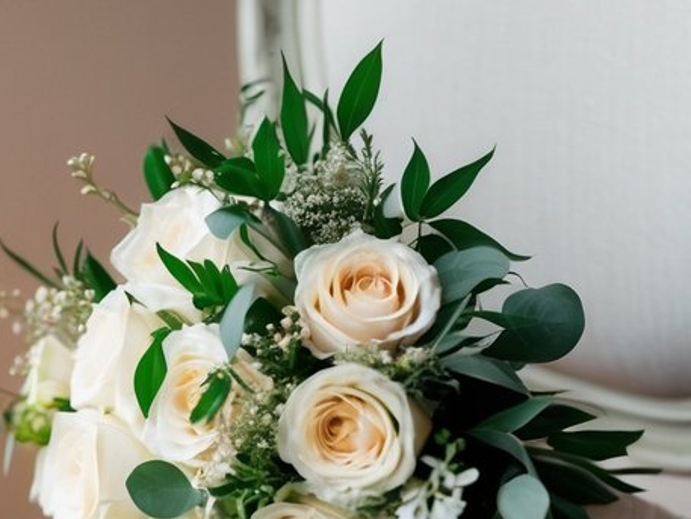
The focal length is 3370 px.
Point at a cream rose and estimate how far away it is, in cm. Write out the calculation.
Position in the image: (365, 294)
Edges: (297, 298), (440, 289)
Apparent size = sqrt((440 - 297)^2 + (298 - 289)^2) = 143 px
Physical size: about 6.3 cm
Distance from the camera = focal length * physical size / apparent size = 3370 * 6.3 / 143 = 148.5 cm
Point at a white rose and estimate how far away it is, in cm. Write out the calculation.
Position in the image: (351, 431)
Edges: (280, 422), (425, 439)
Apparent size = sqrt((425 - 280)^2 + (439 - 422)^2) = 146 px
Physical size: about 6.3 cm
Distance from the camera = focal length * physical size / apparent size = 3370 * 6.3 / 146 = 145.4 cm
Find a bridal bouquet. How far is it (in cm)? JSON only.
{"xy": [324, 474], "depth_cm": 146.3}
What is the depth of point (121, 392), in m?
1.54
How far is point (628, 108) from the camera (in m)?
1.76
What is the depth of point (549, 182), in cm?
180.1
